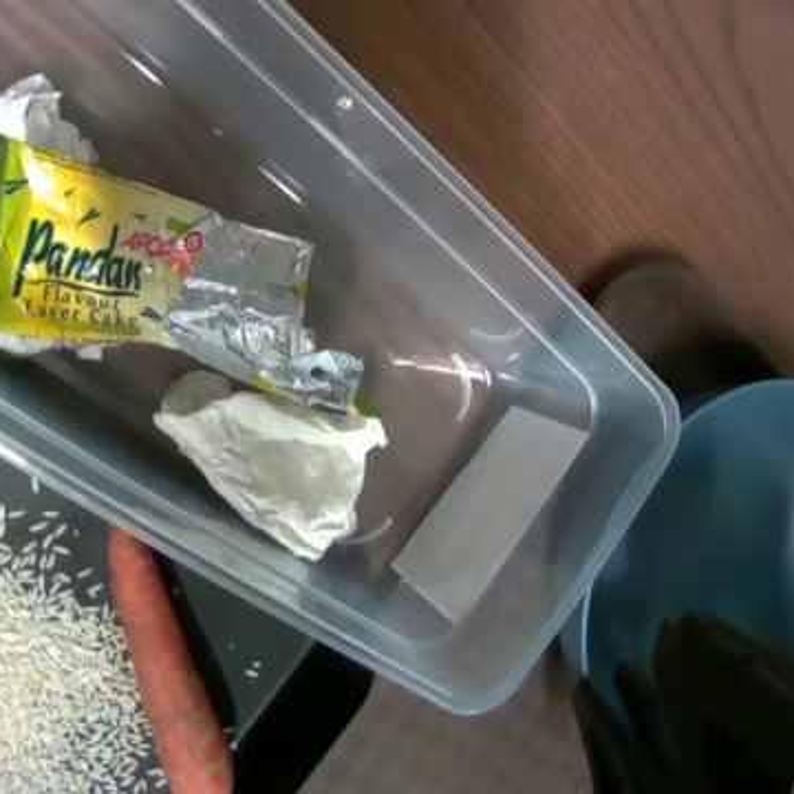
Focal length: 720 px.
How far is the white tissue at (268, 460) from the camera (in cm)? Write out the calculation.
Physical size ≈ 8.2 cm
Opposite edges: (154, 417), (358, 495)
Size in pixels = √((358 − 154)² + (495 − 417)²) = 218 px
Depth = focal length × physical size / size in pixels = 720 × 8.2 / 218 = 27.1 cm
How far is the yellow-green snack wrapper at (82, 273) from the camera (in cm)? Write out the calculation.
Physical size ≈ 5.3 cm
Opposite edges: (68, 339), (104, 173)
Size in pixels = √((104 − 68)² + (339 − 173)²) = 170 px
Depth = focal length × physical size / size in pixels = 720 × 5.3 / 170 = 22.4 cm
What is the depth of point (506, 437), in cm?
31.5
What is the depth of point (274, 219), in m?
0.288
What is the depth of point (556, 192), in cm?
33.2
